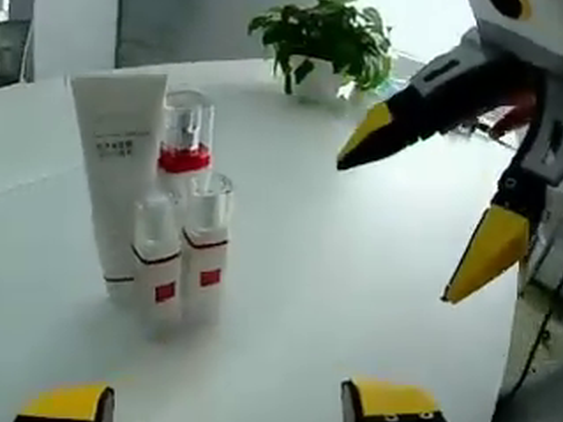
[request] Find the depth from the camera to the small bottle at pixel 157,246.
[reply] Its depth is about 22.9 cm.
